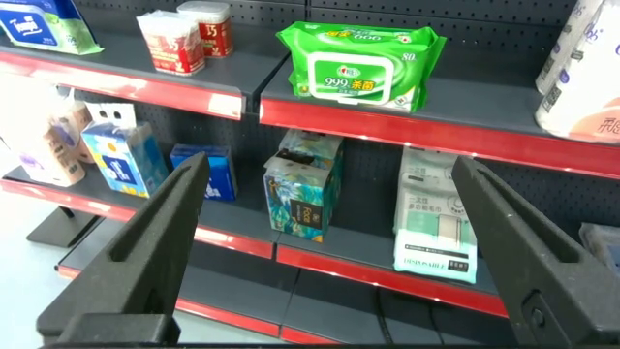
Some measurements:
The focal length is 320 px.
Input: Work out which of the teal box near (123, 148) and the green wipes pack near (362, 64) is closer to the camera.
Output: The nearer one is the green wipes pack.
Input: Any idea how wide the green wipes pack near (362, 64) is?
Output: 0.103 meters
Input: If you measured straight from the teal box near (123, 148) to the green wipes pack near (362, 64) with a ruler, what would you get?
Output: 0.600 meters
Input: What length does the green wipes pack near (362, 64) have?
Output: around 0.186 meters
